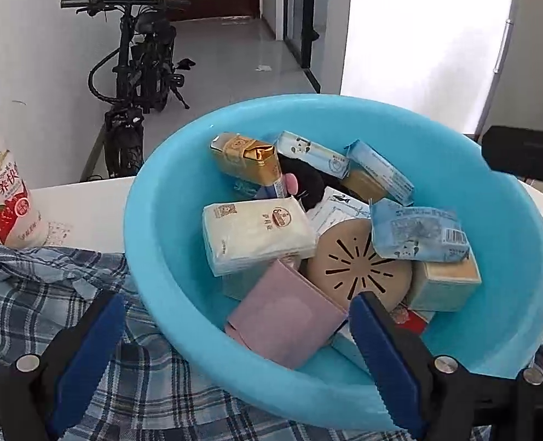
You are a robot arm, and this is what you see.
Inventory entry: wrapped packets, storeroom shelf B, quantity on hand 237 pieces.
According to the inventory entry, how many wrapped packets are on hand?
237 pieces
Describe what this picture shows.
A round basin holding an assortment of small boxes and wrapped packets sits on a patterned cloth, with a bike standing in the background.
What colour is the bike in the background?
The bike is black.
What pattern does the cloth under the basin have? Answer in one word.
Plaid
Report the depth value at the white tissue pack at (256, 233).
Roughly 23.2 cm from the viewpoint.
